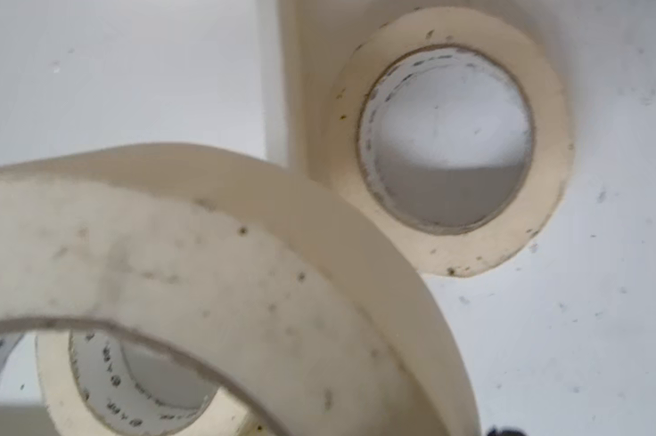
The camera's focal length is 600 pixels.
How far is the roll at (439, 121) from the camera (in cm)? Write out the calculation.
True span ~ 11.2 cm
Edges: (360, 46), (546, 222)
Apparent span = sqrt((546 - 360)**2 + (222 - 46)**2) = 256 px
Depth = focal length * true span / apparent span = 600 * 11.2 / 256 = 26.2 cm
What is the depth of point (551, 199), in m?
0.260
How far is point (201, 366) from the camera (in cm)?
7.0
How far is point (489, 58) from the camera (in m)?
0.271
